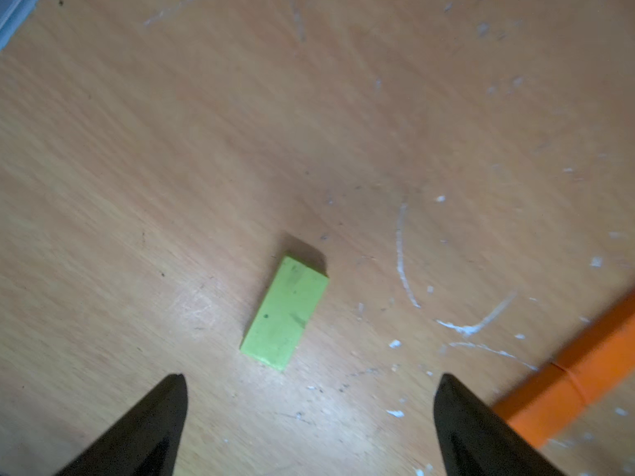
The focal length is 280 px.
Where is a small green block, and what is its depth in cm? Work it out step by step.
Location: (298, 284)
Edge pixels: (260, 361), (307, 266)
Span in the image = √((307 - 260)² + (361 - 266)²) = 106 px
Real span ≈ 6.1 cm
Depth = focal length × real span / span in the image = 280 × 6.1 / 106 = 16.1 cm
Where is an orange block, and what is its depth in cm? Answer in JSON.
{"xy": [545, 402], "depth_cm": 18.5}
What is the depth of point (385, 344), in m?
0.19
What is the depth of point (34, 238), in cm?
16.5
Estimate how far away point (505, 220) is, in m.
0.18
